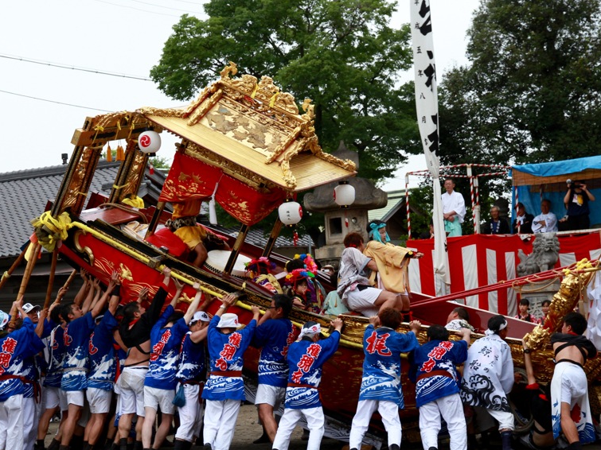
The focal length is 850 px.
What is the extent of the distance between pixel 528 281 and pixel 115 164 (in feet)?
58.4

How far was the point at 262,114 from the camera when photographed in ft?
31.3

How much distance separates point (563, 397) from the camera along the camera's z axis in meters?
7.57

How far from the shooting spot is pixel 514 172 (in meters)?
15.1

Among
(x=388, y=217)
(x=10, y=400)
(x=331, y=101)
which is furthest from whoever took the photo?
(x=388, y=217)

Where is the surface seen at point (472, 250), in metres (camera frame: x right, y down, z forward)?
(2.81, 0.41, 14.08)

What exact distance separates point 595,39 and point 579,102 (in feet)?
5.06

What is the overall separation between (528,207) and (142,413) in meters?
9.10

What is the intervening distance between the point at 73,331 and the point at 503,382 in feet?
14.7

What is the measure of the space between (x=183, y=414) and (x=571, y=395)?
3659 millimetres

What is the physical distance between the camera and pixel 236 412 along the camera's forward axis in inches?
326

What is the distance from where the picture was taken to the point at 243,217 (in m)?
9.41

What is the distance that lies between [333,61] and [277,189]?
28.7 ft

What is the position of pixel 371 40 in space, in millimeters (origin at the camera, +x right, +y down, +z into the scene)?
(1516, -3965, 18291)

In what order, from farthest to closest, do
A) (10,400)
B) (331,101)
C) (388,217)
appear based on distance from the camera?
(388,217) > (331,101) > (10,400)

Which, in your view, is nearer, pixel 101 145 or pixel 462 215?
pixel 101 145

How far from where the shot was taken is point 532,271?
44.1 ft

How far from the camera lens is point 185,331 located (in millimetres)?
8653

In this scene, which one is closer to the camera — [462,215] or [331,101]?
[462,215]

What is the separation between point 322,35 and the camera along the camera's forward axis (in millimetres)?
18116

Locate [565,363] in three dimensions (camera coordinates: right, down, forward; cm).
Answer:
(234, 123, 765)

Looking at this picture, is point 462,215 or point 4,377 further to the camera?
point 462,215

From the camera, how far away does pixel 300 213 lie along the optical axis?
363 inches
